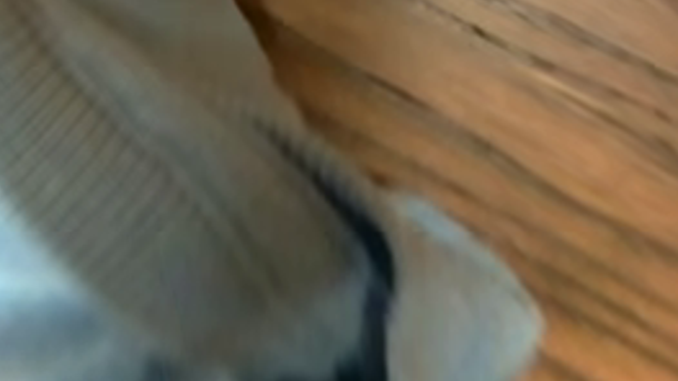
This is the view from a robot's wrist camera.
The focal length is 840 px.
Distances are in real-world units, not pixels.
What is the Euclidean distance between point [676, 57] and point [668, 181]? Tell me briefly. Just about 18 millimetres.
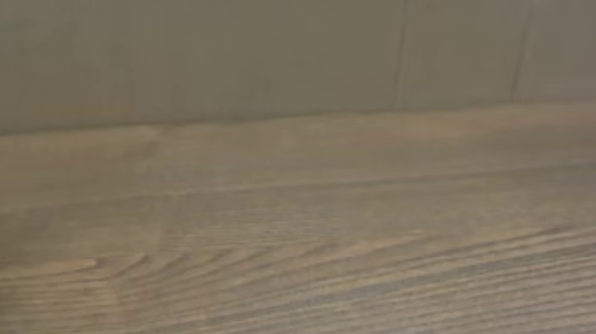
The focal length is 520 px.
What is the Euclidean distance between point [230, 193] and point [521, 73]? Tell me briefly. Just about 393 millimetres.
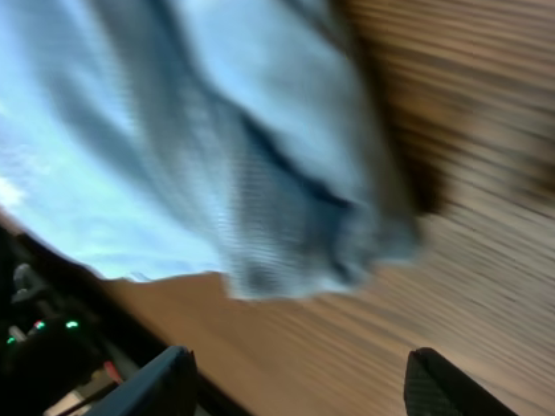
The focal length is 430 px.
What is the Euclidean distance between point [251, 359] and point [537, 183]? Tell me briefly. Just about 205 millimetres.
